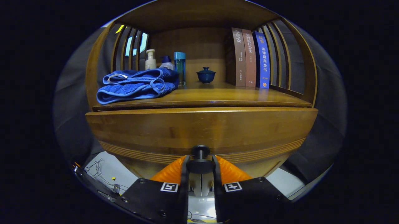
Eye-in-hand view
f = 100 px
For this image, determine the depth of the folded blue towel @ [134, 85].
It's roughly 5.9 inches from the lens.
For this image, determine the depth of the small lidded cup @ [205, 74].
It's roughly 12.7 inches from the lens.
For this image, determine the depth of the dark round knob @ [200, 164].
It's roughly 4.2 inches from the lens.
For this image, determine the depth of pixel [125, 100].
It's roughly 6.0 inches from the lens.
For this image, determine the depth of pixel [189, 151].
It's roughly 5.8 inches from the lens.
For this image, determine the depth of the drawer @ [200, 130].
It's roughly 5.1 inches from the lens.
